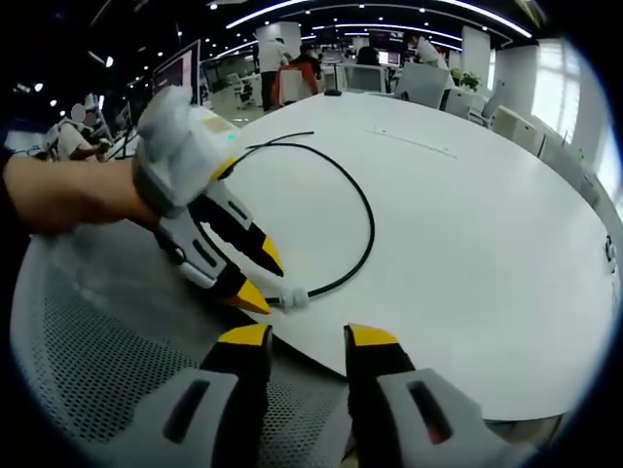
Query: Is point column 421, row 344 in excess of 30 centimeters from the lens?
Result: No.
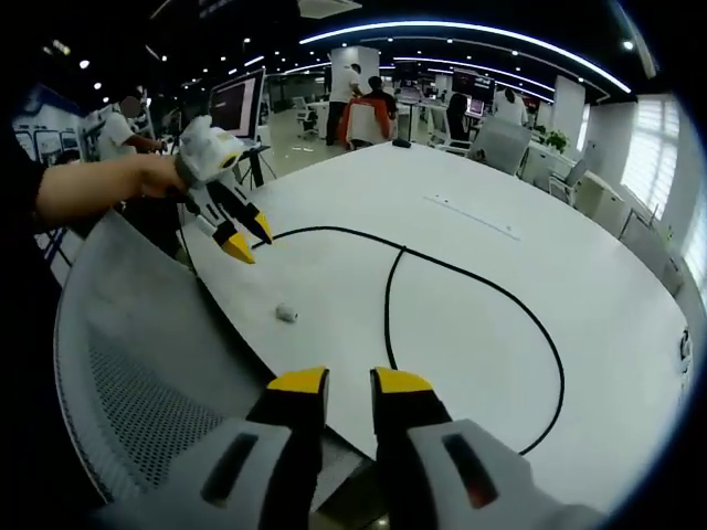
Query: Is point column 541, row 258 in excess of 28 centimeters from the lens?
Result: Yes.
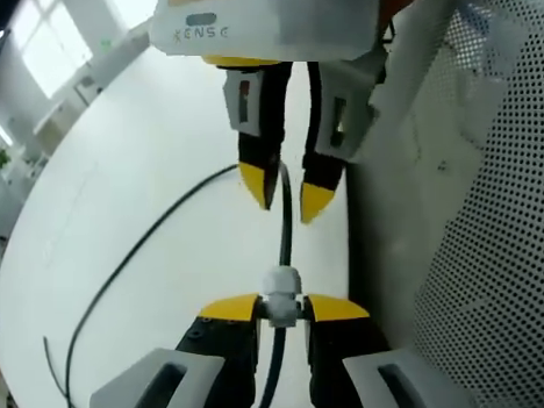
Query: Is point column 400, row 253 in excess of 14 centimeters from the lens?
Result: Yes.
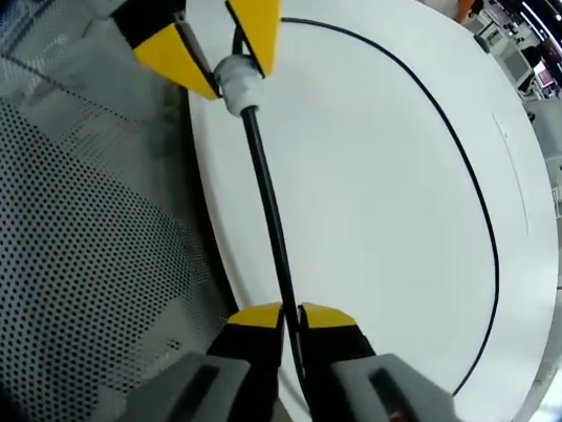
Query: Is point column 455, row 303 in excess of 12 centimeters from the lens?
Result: Yes.
